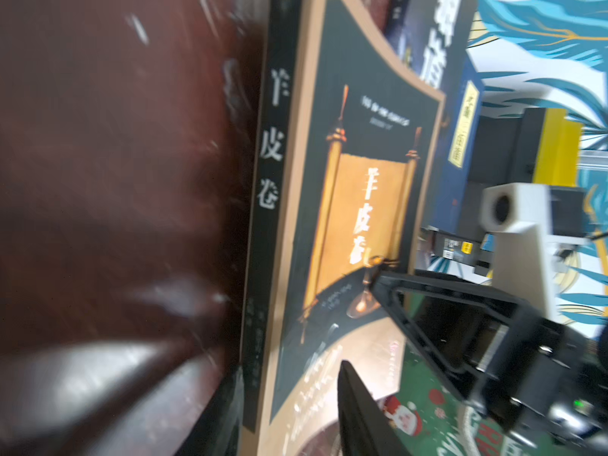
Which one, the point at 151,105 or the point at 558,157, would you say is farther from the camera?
the point at 558,157

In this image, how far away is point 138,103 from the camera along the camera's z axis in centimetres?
6.0

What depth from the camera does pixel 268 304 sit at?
0.09m

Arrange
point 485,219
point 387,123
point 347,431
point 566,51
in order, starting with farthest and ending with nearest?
point 566,51, point 485,219, point 387,123, point 347,431

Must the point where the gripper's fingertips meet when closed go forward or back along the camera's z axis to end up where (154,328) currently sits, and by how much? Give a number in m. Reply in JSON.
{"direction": "back", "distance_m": 0.020}

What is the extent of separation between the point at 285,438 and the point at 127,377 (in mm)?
81

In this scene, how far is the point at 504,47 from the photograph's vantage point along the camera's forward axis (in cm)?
39.7

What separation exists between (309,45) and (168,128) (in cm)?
4.6

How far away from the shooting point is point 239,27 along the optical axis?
0.259ft

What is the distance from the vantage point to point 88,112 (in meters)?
0.05

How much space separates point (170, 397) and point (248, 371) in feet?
0.09

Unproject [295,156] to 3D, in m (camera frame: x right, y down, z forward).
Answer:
(-0.003, -0.021, 0.082)

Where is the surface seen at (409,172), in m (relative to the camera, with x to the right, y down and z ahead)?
(0.066, -0.033, 0.165)

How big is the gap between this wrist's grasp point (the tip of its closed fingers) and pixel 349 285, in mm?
59

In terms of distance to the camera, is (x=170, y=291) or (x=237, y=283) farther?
(x=237, y=283)

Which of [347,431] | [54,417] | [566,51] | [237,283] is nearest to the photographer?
[54,417]

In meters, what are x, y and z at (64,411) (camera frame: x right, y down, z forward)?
(-0.060, 0.043, 0.060)

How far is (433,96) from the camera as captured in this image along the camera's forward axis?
6.52 inches

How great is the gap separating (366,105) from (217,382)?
12.6cm

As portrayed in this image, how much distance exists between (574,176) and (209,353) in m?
0.55

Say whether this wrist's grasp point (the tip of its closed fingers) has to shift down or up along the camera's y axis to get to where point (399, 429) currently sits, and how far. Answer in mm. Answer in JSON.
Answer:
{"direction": "down", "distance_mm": 176}

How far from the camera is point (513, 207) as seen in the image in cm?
18.4

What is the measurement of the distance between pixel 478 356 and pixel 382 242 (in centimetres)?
8.1

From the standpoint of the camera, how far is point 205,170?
0.08m

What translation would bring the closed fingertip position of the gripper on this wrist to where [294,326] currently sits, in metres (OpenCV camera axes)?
(0.001, -0.012, 0.010)

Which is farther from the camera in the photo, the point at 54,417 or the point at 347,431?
the point at 347,431

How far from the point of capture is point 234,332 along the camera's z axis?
4.22 inches
